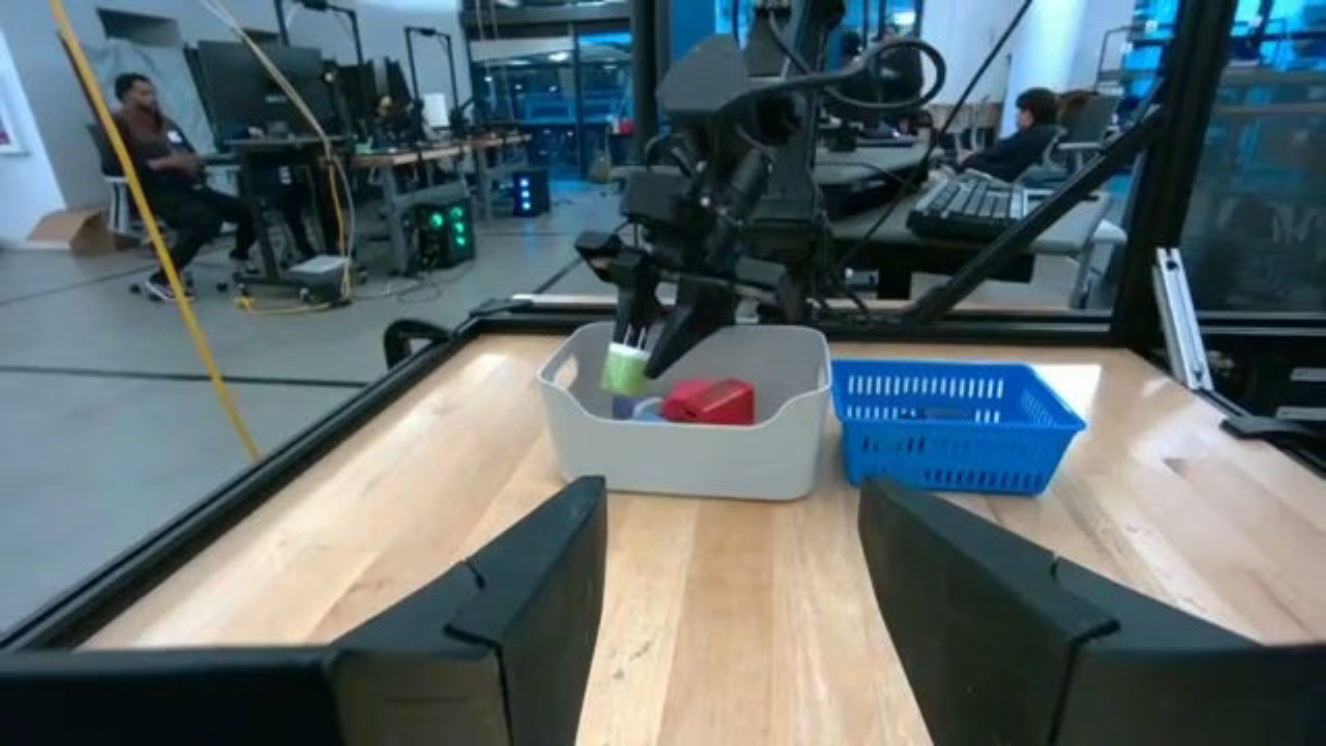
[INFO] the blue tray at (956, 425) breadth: 14.3 centimeters.
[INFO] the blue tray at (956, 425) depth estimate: 42.1 centimeters.
